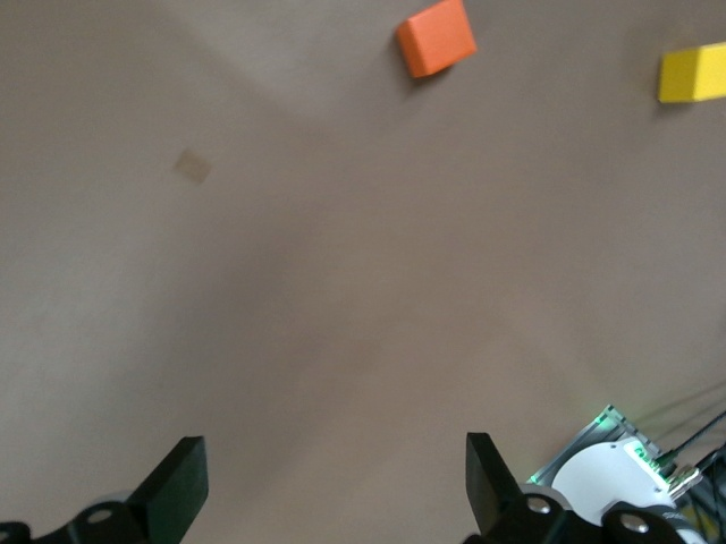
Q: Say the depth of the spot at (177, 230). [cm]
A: 44.0cm or so.
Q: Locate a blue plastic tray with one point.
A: The camera can't see the blue plastic tray from here.
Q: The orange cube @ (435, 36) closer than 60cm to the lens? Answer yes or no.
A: Yes.
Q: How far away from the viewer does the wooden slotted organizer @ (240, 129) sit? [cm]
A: I can't spot any wooden slotted organizer.
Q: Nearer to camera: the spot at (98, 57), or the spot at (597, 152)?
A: The spot at (98, 57) is the nearer one.
